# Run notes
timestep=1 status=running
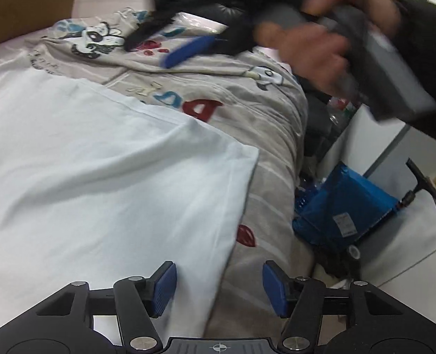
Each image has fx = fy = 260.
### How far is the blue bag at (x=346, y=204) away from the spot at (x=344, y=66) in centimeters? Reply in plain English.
approx 100.3cm

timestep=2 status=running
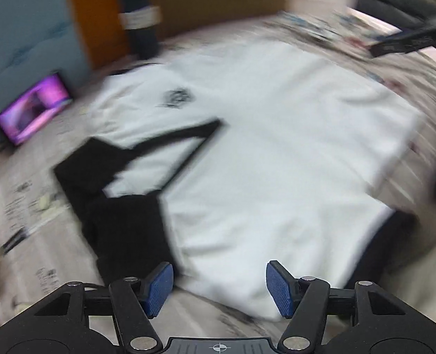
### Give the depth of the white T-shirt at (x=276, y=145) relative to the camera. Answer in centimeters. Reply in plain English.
28.8cm from the camera.

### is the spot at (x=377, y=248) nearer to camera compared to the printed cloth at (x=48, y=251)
yes

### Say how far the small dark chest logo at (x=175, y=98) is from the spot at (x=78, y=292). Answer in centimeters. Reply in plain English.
Just about 31.5cm.

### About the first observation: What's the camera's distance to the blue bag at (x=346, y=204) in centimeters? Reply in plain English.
Roughly 100.7cm from the viewpoint.

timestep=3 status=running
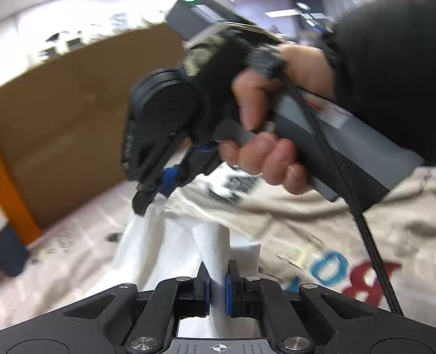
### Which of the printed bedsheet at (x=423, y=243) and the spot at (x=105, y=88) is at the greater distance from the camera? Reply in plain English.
I'd go with the spot at (x=105, y=88).

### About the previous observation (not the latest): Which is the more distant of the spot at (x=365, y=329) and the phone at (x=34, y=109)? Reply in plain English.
My answer is the phone at (x=34, y=109).

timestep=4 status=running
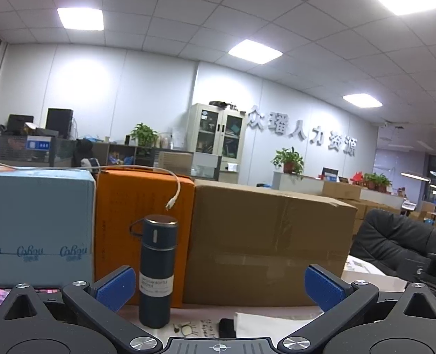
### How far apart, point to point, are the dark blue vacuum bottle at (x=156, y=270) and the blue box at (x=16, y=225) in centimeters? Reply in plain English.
Roughly 27.0cm in a straight line.

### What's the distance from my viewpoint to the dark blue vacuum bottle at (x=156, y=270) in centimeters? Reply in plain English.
About 42.9cm.

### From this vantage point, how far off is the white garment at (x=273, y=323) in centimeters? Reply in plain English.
The camera is 46.1cm from the white garment at (x=273, y=323).

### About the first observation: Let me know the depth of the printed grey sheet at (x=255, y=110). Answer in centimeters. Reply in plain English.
The camera is 33.3cm from the printed grey sheet at (x=255, y=110).

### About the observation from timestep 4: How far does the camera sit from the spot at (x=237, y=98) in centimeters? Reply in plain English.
The spot at (x=237, y=98) sits about 416.9cm away.

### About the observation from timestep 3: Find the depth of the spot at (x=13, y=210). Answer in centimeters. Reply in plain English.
36.0cm, roughly.

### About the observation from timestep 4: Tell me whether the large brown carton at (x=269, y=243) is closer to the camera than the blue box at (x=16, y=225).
no

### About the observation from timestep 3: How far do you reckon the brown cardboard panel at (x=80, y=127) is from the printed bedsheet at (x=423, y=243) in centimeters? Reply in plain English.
My estimate is 51.5cm.

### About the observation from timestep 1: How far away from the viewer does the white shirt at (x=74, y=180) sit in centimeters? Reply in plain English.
About 17.5cm from the camera.

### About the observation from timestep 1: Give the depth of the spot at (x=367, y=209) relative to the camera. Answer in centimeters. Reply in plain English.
I'd say 94.5cm.

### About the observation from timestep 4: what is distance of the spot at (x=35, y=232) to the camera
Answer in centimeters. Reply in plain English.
About 37.0cm from the camera.

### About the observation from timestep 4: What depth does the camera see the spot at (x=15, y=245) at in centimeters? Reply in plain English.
Somewhere near 34.7cm.

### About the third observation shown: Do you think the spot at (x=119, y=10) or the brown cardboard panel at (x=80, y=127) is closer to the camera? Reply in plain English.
That would be the brown cardboard panel at (x=80, y=127).

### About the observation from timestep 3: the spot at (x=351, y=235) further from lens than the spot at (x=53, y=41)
no

